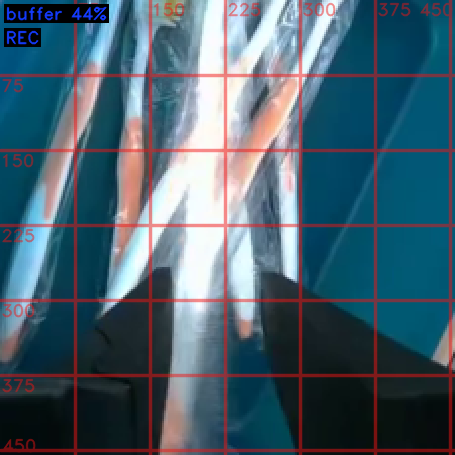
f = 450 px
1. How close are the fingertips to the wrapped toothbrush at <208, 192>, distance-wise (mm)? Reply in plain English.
67 mm.
